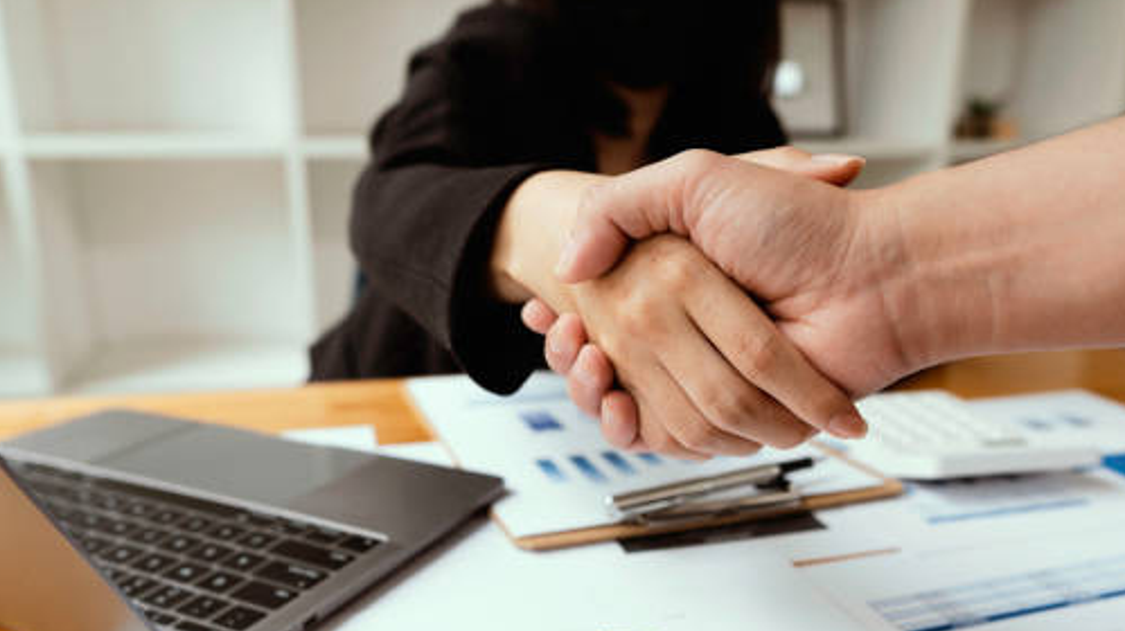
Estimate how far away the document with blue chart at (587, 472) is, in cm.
62.7
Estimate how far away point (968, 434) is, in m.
0.62
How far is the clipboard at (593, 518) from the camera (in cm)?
53.4
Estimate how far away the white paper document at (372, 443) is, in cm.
67.8
